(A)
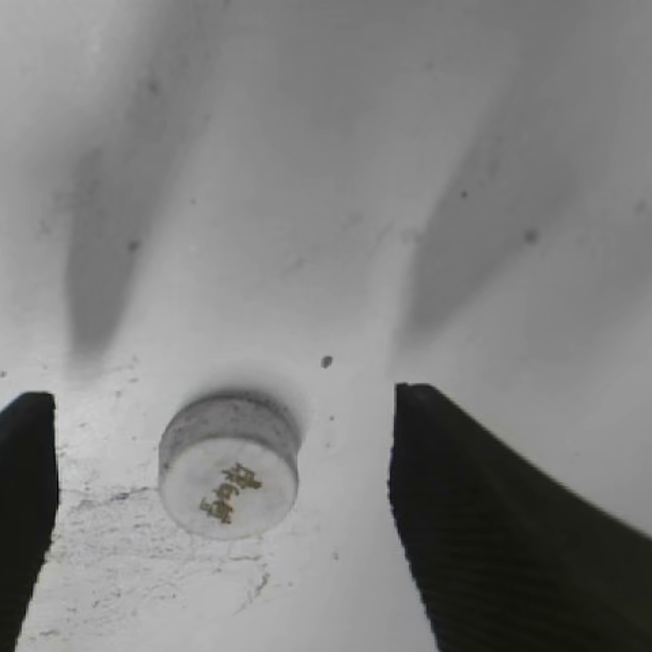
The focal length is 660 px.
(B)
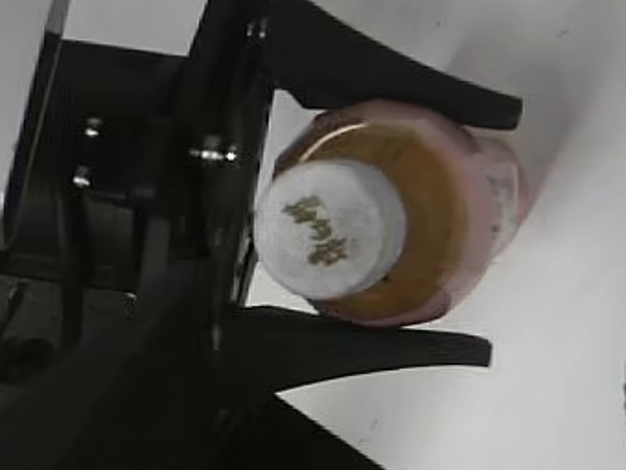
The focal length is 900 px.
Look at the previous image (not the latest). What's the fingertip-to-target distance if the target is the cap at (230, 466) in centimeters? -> 1.3 cm
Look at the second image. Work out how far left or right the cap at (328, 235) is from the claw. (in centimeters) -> left: 1.8 cm
